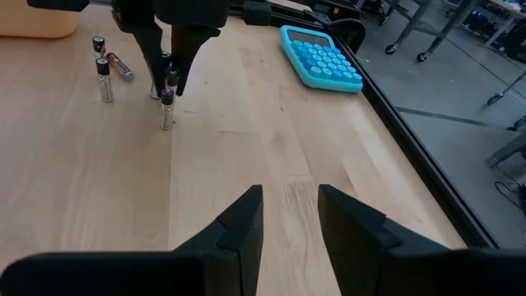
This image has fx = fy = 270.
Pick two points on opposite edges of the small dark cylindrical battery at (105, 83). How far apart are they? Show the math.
Actual size: about 4.3 cm
Edge pixels: (101, 58), (108, 102)
Apparent size = sqrt((108 - 101)^2 + (102 - 58)^2) = 45 px
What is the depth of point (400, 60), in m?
3.257
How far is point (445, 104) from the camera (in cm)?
274.2
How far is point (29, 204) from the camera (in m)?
0.177
